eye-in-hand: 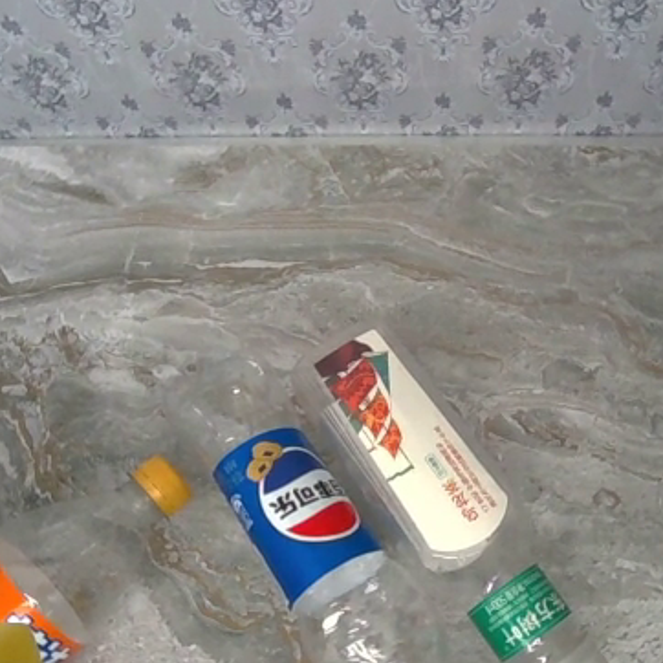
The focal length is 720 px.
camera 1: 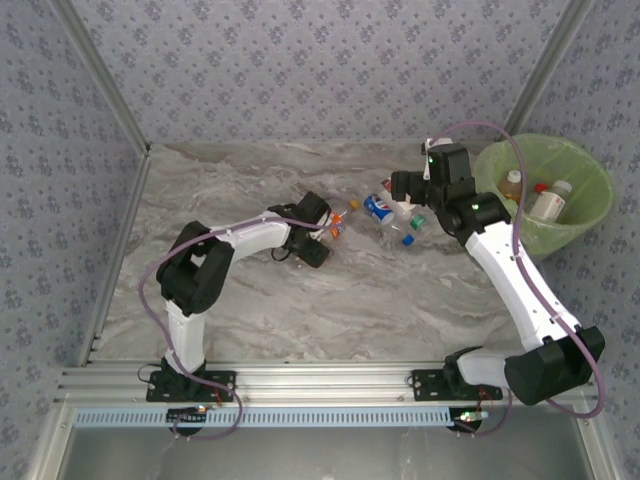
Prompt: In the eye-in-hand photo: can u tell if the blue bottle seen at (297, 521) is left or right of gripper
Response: left

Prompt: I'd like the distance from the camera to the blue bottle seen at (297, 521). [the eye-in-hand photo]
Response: 326 mm

